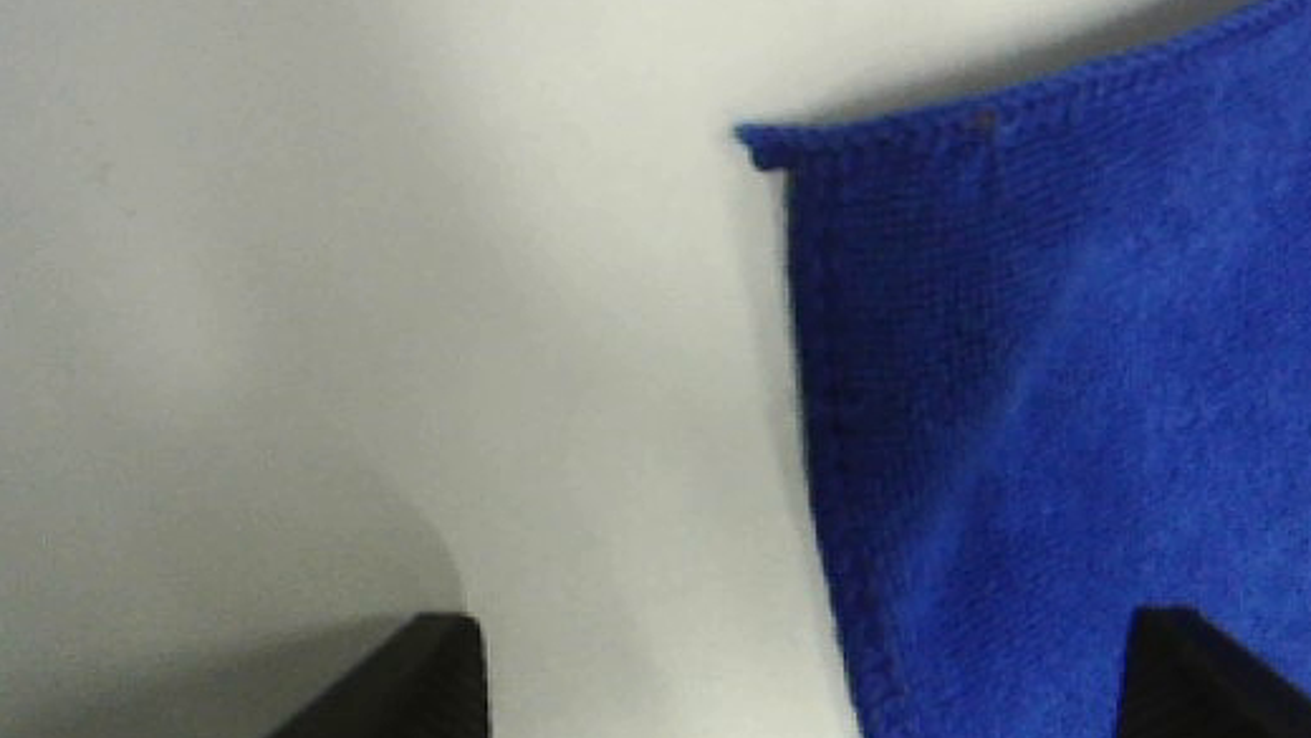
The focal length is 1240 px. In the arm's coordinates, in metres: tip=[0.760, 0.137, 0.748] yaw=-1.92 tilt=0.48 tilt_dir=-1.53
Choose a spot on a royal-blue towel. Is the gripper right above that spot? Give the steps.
Royal-blue towel: pixel (1221, 322)
Going straight down, the gripper lands at: (730, 642)
Gap right in the picture ≈ 0.067 m
Gap up in the picture ≈ 0.031 m
Picture right, in the arm's axes = (cos(yaw), sin(yaw)) = (cos(-1.92), sin(-1.92)) = (-0.342, -0.940)
Picture up, in the arm's axes = (-sin(yaw), cos(yaw)) = (0.940, -0.342)
Move = gap right × picture right + gap up × picture up = 0.067 × (-0.342, -0.940) + 0.031 × (0.940, -0.342) = (0.006, -0.074) m
Target = tip + move = (0.760, 0.137) + (0.006, -0.074) = (0.766, 0.063) m
Length of the move = √(0.006² + (-0.074)²) = 0.074 m
Lined up (within 0.02 m)? 0.074 ≥ 0.02, so no
